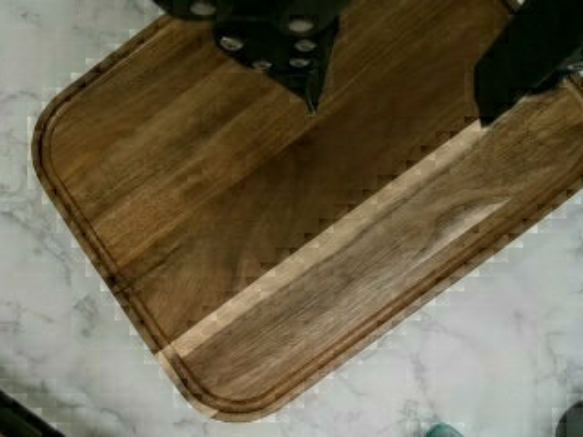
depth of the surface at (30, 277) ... 0.47 m
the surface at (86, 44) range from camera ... 0.48 m
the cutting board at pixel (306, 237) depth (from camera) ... 0.44 m
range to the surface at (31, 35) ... 0.48 m
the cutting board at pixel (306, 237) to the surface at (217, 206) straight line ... 0.08 m
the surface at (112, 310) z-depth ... 0.46 m
